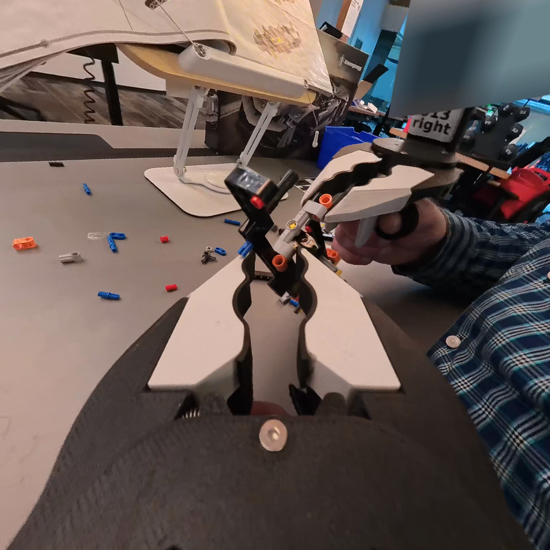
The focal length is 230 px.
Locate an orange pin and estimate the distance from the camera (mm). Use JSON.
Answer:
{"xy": [279, 261], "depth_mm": 135}

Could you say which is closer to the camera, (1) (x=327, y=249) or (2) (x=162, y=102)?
(1) (x=327, y=249)

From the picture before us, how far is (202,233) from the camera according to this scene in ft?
1.024

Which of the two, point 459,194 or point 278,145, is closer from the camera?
point 278,145

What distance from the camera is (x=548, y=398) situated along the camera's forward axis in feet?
0.371

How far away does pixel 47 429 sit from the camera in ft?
0.448

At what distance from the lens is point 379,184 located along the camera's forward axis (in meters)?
0.153

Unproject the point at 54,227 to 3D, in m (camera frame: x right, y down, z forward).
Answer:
(-0.242, -0.052, 0.253)

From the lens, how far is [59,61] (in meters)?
2.826

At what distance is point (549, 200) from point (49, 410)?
259.3 cm

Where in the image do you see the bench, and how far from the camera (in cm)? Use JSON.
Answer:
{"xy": [74, 327], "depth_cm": 18.2}

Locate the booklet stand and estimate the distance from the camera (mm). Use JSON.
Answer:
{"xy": [208, 190], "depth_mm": 396}

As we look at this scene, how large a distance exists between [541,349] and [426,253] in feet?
0.492

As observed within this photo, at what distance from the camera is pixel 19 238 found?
231 millimetres

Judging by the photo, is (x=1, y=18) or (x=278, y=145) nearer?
(x=1, y=18)

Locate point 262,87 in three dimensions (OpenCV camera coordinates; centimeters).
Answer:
(-1.8, -25.8, 31.7)

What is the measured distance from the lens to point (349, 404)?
0.064 m

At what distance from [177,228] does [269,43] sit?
0.292 m

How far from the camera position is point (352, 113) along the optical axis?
3.264 metres

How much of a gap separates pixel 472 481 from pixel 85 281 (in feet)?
0.904
